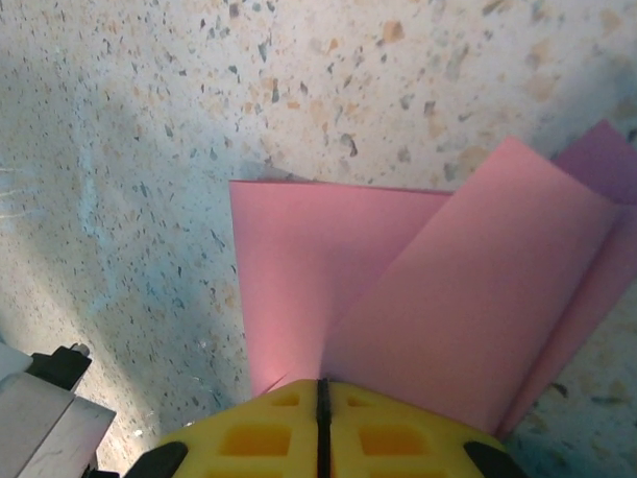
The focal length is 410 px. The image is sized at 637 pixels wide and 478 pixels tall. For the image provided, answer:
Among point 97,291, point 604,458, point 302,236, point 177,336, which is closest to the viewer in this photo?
point 604,458

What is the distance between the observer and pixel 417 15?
62 millimetres

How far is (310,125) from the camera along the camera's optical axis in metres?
0.08

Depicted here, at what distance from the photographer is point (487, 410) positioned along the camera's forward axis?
65 millimetres

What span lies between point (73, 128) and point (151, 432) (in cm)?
13.2

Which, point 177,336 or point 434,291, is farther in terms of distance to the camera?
point 177,336

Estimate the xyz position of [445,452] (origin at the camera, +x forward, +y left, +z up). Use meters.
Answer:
(0.059, -0.019, -0.032)

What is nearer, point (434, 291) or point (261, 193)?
point (434, 291)

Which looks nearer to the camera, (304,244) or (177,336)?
(304,244)

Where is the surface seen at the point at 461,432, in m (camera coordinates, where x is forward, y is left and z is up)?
(0.065, -0.023, -0.031)

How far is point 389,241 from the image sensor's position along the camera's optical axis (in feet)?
0.24

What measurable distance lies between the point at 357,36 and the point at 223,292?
7.4 cm

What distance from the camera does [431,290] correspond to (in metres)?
0.07

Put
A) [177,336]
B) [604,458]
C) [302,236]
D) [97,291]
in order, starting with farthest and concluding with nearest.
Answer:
[97,291], [177,336], [302,236], [604,458]

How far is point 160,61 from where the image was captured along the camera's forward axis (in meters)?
0.11

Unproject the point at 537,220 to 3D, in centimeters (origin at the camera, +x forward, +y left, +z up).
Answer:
(5.5, -2.9, 0.2)

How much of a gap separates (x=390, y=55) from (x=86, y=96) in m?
0.13

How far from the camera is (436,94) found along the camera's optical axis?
0.206 ft

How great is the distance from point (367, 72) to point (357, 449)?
0.06m

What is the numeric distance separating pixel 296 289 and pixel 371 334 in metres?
0.02

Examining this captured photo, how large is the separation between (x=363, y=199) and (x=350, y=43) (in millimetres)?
27

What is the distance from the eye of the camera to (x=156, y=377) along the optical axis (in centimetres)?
15.9

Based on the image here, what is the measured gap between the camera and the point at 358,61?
0.07 metres
